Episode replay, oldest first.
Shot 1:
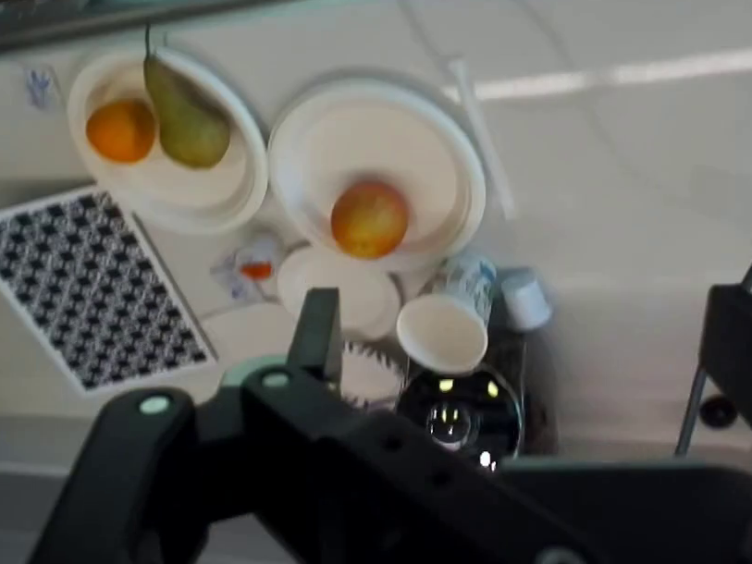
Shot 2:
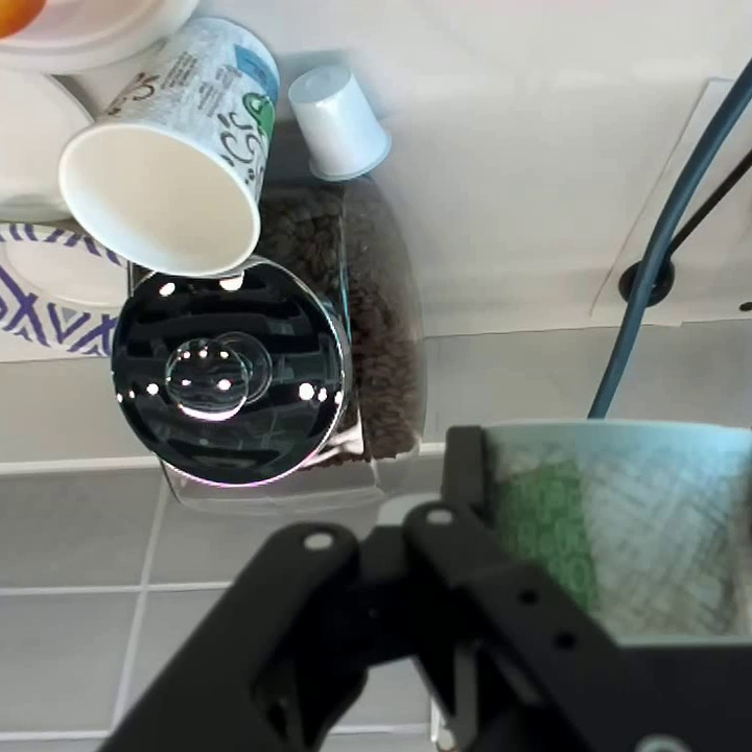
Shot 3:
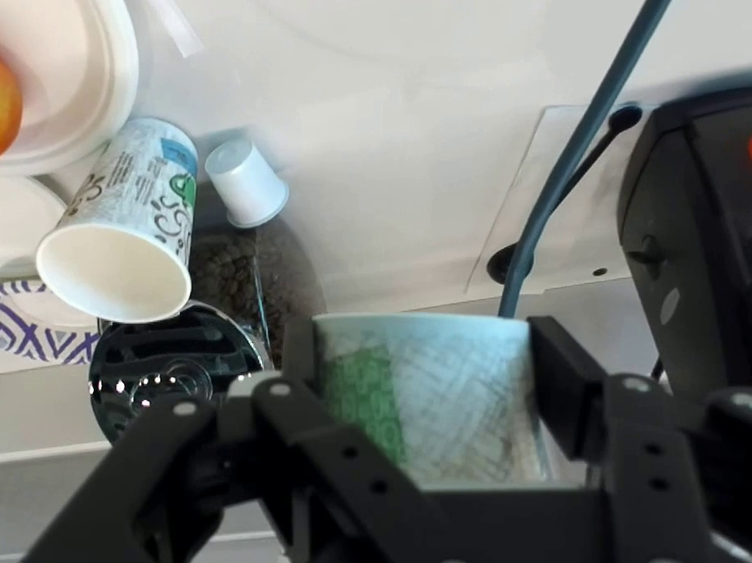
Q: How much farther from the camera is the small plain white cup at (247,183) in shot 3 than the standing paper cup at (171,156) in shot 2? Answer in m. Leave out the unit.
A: 0.068
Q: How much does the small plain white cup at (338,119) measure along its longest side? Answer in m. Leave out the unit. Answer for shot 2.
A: 0.061
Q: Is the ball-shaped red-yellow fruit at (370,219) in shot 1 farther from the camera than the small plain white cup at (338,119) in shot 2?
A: Yes.
